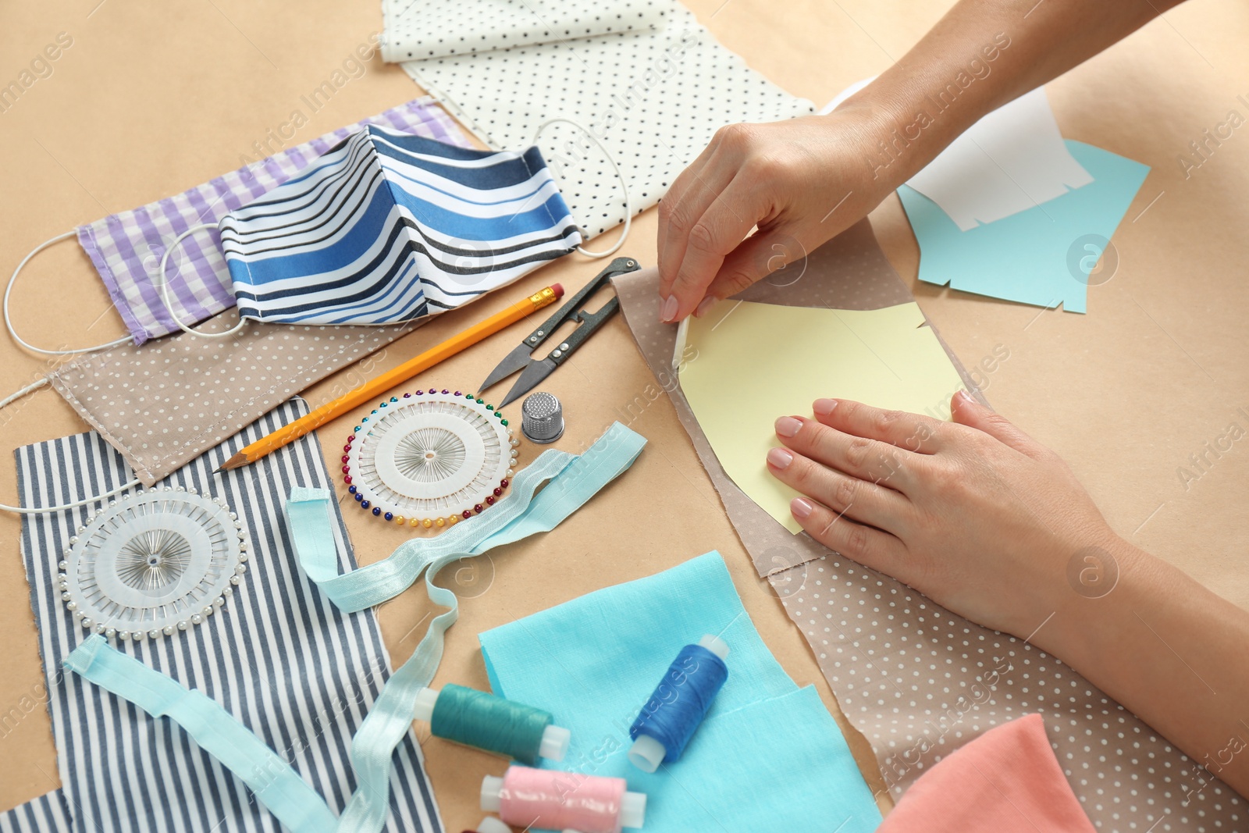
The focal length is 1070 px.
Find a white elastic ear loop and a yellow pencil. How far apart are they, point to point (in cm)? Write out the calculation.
White elastic ear loop: at (617, 176), depth ≈ 56.5 cm
Yellow pencil: at (393, 376), depth ≈ 48.1 cm
Offset across the image ≈ 14.7 cm
Depth offset = 56.5 - 48.1 = 8.4 cm
Straight-line distance = sqrt(offset across the image^2 + depth offset^2) = sqrt(14.7^2 + 8.4^2) = 16.9 cm
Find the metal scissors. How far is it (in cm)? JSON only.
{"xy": [549, 327], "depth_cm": 50.3}
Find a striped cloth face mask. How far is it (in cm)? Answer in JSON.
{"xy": [390, 233], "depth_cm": 50.6}
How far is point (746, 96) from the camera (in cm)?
60.2
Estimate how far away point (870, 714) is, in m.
0.410
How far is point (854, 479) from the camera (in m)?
0.455
